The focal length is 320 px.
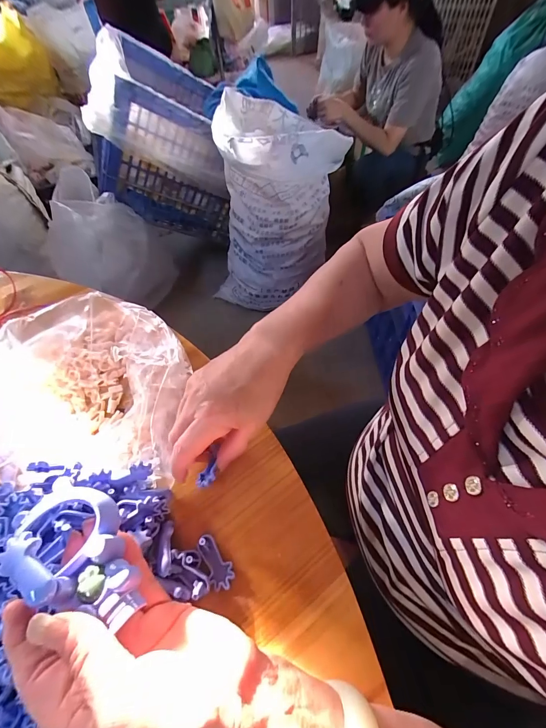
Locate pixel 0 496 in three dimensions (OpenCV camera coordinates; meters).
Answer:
(-0.224, 0.109, 0.262)

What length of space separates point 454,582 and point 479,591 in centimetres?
2.0

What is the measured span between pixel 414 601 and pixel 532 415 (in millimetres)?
242

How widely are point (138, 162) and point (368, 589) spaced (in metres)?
1.38

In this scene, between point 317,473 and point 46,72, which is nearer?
point 317,473

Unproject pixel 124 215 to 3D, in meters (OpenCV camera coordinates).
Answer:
(-0.533, -0.532, 1.144)

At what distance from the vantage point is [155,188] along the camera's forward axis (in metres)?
1.25

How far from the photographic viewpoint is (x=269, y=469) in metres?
0.29

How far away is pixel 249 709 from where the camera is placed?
0.470ft

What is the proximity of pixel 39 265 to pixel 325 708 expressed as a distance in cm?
131.7

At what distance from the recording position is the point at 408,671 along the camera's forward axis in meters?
0.38

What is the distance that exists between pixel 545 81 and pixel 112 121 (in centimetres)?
179.8

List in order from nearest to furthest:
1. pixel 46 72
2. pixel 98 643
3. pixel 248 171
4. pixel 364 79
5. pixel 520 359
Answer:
pixel 98 643 → pixel 520 359 → pixel 248 171 → pixel 364 79 → pixel 46 72

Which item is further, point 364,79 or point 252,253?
point 364,79

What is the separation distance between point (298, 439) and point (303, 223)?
2.442ft

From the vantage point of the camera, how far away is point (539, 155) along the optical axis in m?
0.18

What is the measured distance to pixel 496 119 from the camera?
1.54 m

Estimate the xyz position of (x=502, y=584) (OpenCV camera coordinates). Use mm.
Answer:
(128, 123, 177)

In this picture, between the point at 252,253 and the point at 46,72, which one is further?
the point at 46,72

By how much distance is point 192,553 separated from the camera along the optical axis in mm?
247

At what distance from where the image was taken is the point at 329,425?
1.852ft

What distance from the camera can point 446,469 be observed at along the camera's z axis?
22.7 cm

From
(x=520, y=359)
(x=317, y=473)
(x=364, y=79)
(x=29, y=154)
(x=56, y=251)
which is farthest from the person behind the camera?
(x=29, y=154)
